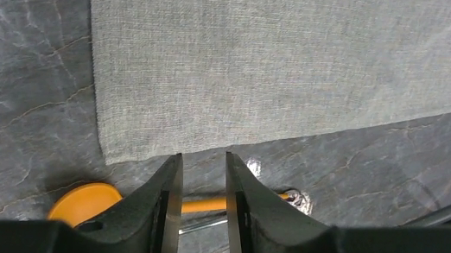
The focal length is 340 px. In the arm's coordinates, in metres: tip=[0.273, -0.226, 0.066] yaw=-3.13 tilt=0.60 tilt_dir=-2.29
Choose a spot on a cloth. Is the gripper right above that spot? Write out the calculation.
Cloth: at (250, 28)
Spot straight below the gripper: (163, 113)
Offset right in the picture ~ 0.055 m
Offset up in the picture ~ 0.045 m
Picture right, in the arm's axes = (cos(yaw), sin(yaw)) = (cos(-3.13), sin(-3.13)) = (-1.000, -0.012)
Picture up, in the arm's axes = (-sin(yaw), cos(yaw)) = (0.012, -1.000)
Move = offset right * picture right + offset up * picture up = 0.055 * (-1.000, -0.012) + 0.045 * (0.012, -1.000) = (-0.054, -0.046) m
Target = tip + move = (0.273, -0.226) + (-0.054, -0.046) = (0.219, -0.272) m
Distance to move = sqrt((-0.054)**2 + (-0.046)**2) = 0.071 m
Lined up (within 0.02 m)? 0.071 >= 0.02, so no
